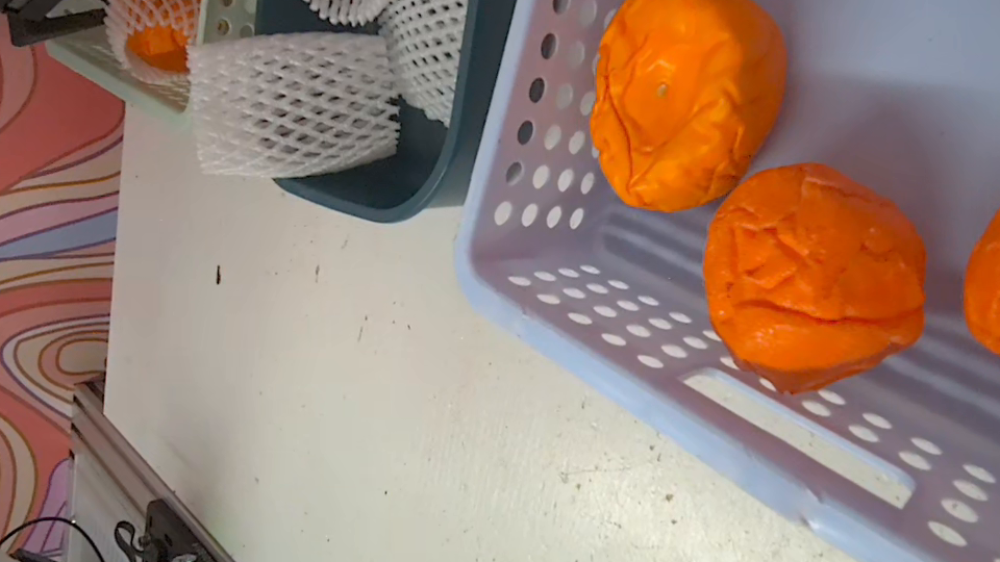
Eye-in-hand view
Prompt: The small round orange @ (813,252): how wide? Report lengths in m.
Response: 0.063 m

